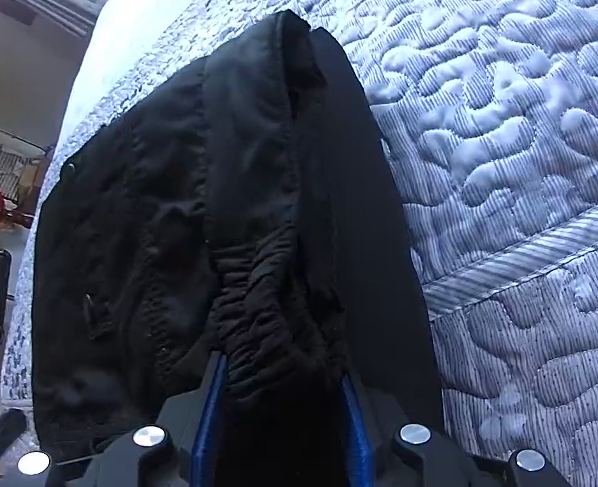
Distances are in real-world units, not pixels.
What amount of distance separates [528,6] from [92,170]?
25.2 cm

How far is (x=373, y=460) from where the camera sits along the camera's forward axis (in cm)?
6.8

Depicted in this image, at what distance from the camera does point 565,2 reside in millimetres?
139

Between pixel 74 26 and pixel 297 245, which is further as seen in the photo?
pixel 74 26

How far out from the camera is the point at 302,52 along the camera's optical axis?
0.496ft

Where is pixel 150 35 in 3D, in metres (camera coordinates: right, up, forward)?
(-0.308, 0.444, 0.701)

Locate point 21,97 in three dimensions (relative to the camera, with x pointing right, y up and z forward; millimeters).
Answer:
(-1938, 1061, 2110)

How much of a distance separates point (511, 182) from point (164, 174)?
0.479ft

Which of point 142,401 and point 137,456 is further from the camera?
point 142,401

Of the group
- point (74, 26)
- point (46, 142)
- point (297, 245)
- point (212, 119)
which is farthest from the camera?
point (46, 142)

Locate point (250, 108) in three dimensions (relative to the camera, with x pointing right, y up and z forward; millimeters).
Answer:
(-16, 45, 125)

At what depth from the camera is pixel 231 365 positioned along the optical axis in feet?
0.35

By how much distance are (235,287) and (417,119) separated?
13.6 cm

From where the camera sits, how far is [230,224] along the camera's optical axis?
0.12 metres

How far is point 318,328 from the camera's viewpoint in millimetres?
110

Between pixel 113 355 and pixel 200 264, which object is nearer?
pixel 200 264

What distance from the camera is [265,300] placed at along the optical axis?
0.349ft

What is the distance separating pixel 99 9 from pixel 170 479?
235.8 centimetres

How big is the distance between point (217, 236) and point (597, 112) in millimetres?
171

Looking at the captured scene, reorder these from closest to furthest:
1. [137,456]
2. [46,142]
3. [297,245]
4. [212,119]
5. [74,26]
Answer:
[137,456]
[297,245]
[212,119]
[74,26]
[46,142]

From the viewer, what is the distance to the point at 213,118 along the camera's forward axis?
0.436 feet

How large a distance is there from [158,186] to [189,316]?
0.05 meters

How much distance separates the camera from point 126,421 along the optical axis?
6.52 inches
